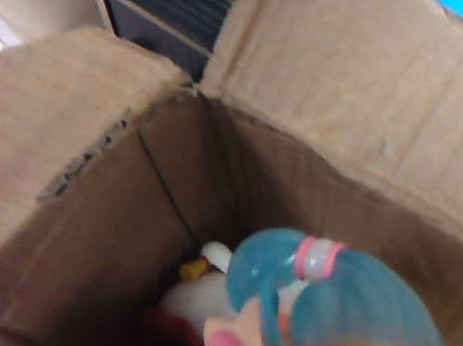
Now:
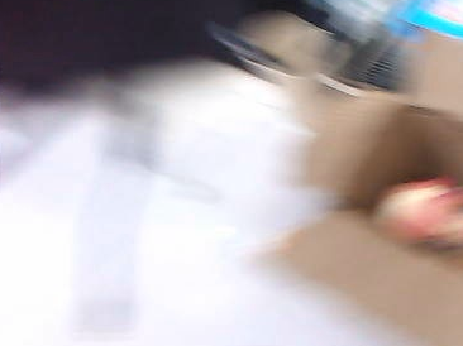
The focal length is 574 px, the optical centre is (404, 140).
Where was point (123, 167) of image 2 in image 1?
out of view
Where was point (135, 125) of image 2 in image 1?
out of view
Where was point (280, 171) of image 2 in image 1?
out of view
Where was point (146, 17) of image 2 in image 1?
out of view
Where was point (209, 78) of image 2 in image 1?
out of view
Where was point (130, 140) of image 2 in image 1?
out of view
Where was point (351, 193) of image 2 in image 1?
out of view
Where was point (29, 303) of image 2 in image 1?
out of view
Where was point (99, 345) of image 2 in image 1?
out of view
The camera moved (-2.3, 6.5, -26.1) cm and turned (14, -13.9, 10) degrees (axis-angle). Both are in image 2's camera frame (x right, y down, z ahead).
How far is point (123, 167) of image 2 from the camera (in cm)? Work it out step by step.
Match in image 1: out of view, so can't triangulate
Depth ≈ 60.8 cm
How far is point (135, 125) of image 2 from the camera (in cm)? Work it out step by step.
Match in image 1: out of view, so can't triangulate
Depth ≈ 65.0 cm
